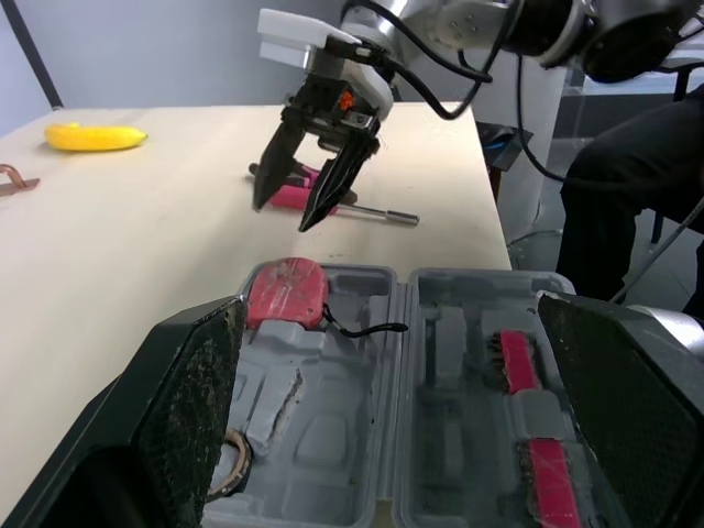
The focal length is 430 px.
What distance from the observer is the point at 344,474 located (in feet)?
0.74

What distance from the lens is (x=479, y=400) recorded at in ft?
0.83

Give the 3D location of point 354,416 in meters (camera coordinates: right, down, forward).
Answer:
(0.000, 0.089, 0.252)

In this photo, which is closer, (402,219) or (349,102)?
(349,102)

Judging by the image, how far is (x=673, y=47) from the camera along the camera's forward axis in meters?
0.29

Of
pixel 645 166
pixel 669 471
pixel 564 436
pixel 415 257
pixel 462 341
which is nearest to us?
pixel 669 471

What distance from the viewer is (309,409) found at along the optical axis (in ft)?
0.86

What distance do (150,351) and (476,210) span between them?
41.2cm

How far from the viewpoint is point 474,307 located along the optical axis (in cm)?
31.4

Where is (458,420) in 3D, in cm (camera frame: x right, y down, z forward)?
(5.9, 8.9, 24.6)

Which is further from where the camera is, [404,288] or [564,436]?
[404,288]

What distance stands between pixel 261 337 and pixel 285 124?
0.15 metres

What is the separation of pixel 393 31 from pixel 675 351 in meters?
0.30

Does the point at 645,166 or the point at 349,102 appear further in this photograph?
the point at 645,166

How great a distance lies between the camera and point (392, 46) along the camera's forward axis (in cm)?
30.9

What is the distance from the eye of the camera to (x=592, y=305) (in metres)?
0.08

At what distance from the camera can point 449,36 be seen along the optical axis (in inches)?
12.54

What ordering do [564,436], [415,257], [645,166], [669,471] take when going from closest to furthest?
[669,471]
[564,436]
[415,257]
[645,166]

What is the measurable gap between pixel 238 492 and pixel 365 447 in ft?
0.23

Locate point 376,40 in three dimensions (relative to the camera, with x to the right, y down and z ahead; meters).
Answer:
(0.015, -0.154, 0.296)

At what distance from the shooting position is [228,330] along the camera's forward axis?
3.50 inches

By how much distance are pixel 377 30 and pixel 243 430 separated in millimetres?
275

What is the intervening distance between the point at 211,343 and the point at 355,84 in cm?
26.4
